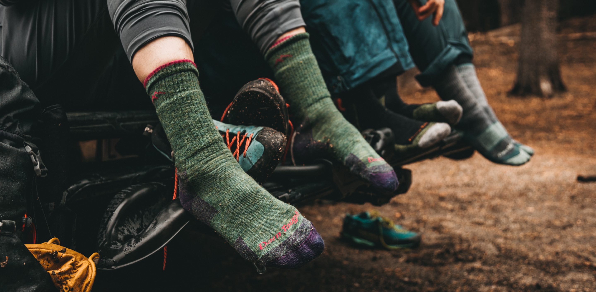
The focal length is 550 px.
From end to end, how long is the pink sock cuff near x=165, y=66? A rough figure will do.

9 centimeters

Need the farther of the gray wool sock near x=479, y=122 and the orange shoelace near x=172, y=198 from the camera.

the gray wool sock

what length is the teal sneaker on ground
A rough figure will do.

29 centimeters

